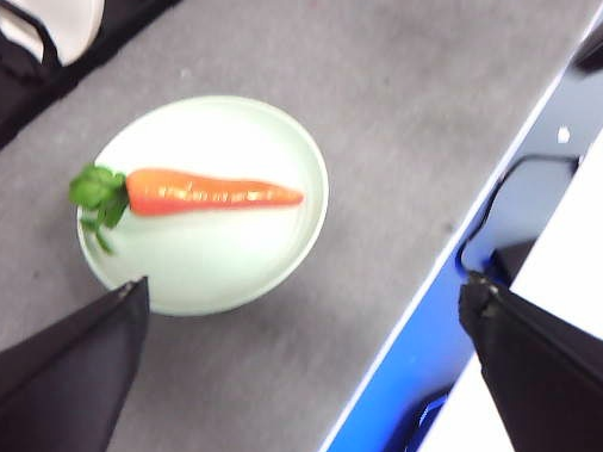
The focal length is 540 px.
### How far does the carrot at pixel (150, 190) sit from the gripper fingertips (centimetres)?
roughly 31.4 centimeters

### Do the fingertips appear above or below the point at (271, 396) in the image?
above

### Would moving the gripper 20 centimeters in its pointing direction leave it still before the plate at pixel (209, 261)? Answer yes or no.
yes

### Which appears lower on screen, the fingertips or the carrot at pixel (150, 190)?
the fingertips

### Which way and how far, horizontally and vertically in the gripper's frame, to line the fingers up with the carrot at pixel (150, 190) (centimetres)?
12.2 centimeters left; 8.2 centimeters down

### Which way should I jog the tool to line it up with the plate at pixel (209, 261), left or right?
left

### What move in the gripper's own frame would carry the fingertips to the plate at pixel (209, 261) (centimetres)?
7.6 centimeters left; 13.4 centimeters down; 25.8 centimeters forward

